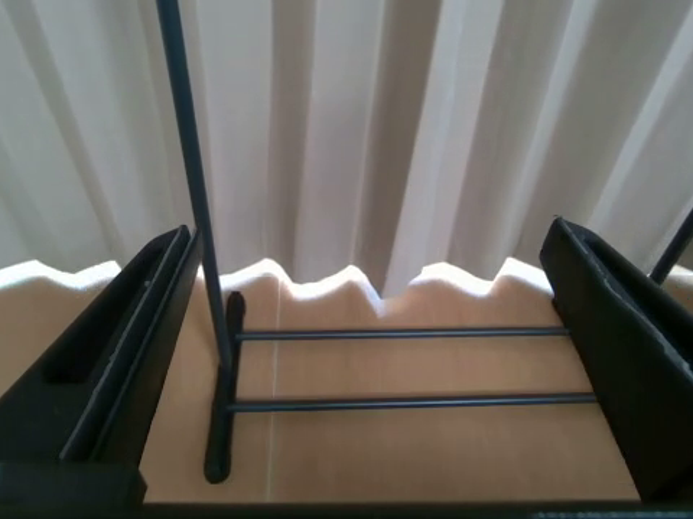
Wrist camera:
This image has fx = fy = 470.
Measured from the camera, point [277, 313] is 104.8 cm away.
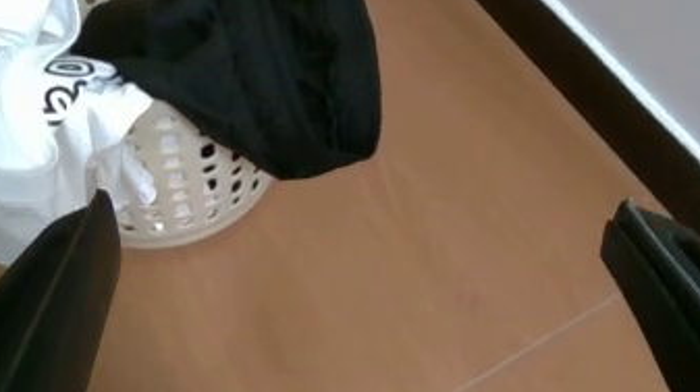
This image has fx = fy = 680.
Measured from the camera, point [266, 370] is 73.4 cm away.
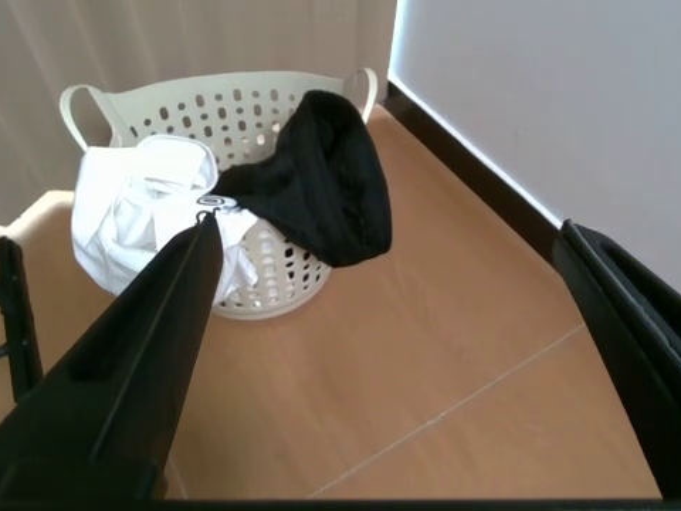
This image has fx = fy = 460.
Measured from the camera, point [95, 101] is 71.0 cm away.
